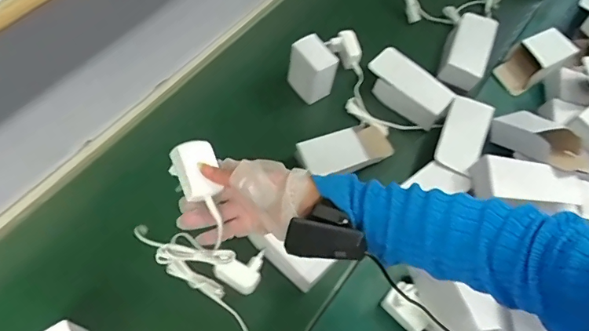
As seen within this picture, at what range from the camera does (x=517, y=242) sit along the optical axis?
0.374m

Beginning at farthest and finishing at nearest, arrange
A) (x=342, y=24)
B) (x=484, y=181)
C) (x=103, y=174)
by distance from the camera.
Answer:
(x=342, y=24) → (x=103, y=174) → (x=484, y=181)

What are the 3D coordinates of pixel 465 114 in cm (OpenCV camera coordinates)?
(27.5, -8.1, 73.9)

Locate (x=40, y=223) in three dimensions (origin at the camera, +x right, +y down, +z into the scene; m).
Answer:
(-0.396, 0.090, 0.716)

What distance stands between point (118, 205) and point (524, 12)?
91.7cm

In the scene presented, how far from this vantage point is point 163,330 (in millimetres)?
729

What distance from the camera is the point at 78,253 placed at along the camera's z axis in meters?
0.731

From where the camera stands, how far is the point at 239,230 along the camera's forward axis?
0.490m

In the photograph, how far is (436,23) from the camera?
0.904 metres

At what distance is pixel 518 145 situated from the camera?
71.1 cm

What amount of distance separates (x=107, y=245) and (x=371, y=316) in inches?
17.06

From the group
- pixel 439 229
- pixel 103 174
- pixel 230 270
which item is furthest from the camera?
pixel 103 174

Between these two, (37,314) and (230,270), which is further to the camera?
(37,314)

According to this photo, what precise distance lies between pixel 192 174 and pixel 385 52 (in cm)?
48.2

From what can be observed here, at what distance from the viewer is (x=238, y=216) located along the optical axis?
490 millimetres

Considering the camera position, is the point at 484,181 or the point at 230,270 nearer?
the point at 230,270

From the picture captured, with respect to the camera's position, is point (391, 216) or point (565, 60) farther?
point (565, 60)

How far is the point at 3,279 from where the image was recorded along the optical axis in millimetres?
681

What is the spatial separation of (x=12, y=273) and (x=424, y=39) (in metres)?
0.830

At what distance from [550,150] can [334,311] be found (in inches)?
15.68

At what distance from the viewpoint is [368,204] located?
42.6 centimetres

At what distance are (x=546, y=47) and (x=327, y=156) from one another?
0.460 m

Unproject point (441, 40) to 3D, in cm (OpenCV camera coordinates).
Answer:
(29.3, -24.9, 91.4)
